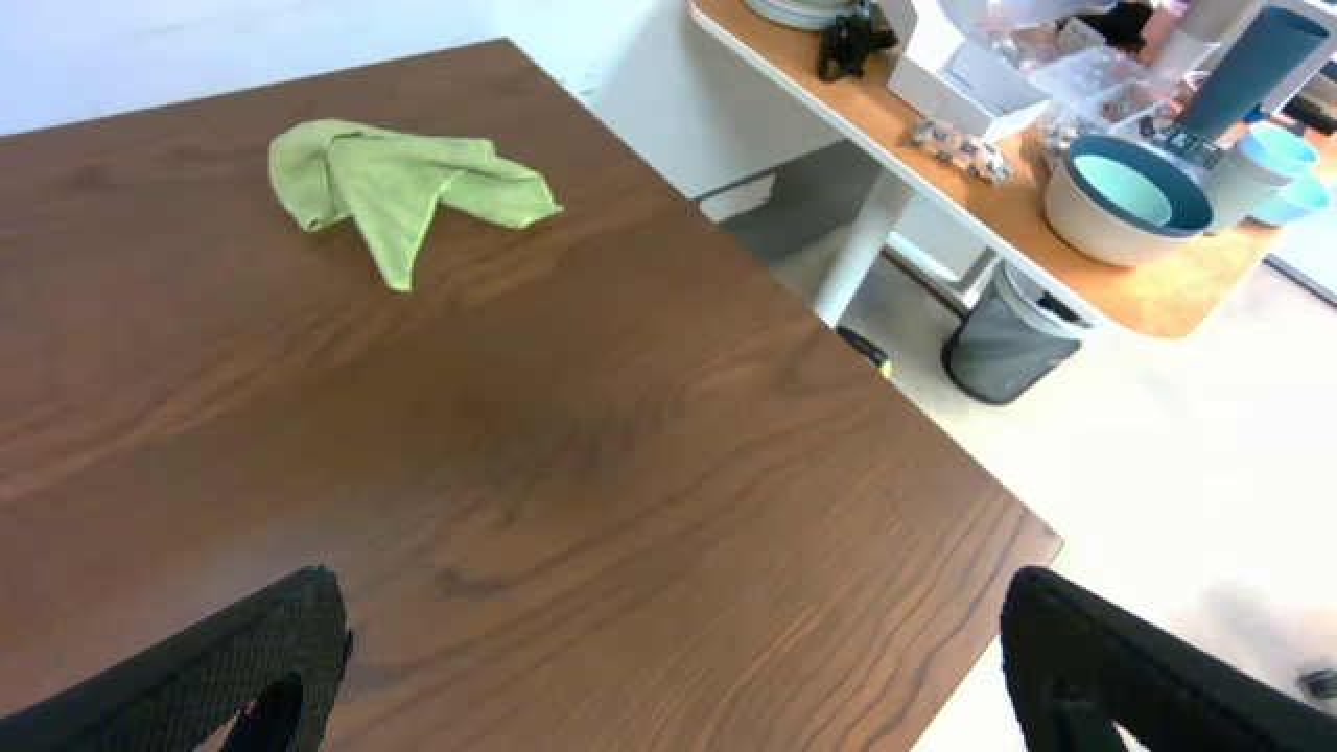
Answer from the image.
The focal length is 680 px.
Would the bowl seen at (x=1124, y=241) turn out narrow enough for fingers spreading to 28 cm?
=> yes
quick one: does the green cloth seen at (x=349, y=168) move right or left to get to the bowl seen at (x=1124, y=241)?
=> right
